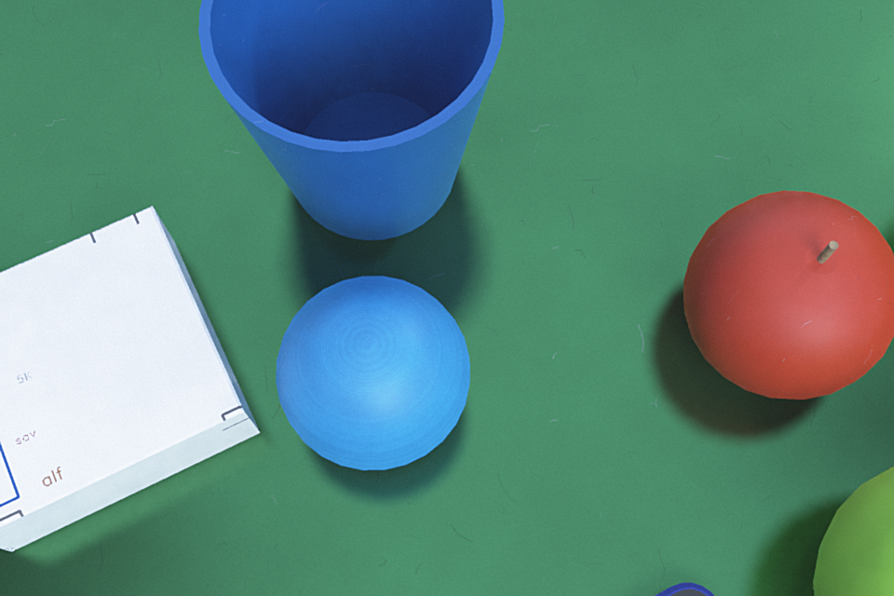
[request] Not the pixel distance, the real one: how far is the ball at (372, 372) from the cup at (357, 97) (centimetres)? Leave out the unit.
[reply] 12.6
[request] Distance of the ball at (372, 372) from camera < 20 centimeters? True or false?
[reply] false
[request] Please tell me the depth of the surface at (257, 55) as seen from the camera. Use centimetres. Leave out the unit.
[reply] 32.2
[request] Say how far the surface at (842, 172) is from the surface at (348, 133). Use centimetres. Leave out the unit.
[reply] 17.0
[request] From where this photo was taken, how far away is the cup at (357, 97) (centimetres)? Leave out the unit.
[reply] 37.3
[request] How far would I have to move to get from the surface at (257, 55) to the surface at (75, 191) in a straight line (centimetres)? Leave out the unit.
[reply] 9.0
